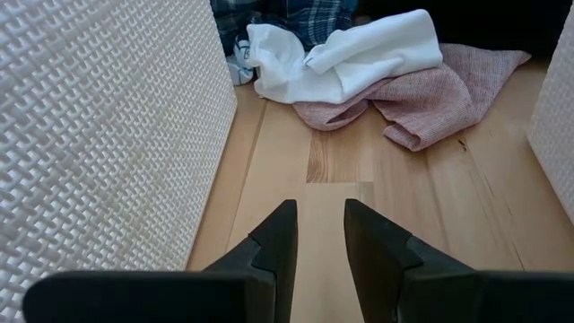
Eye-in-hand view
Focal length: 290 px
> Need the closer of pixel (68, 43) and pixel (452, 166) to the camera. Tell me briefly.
It looks like pixel (68, 43) is nearer.
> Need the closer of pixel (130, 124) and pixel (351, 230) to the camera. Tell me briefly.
It looks like pixel (351, 230) is nearer.
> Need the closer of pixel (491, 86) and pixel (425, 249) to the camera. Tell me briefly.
It looks like pixel (425, 249) is nearer.
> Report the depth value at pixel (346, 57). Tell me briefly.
Estimated at 21.2 centimetres.
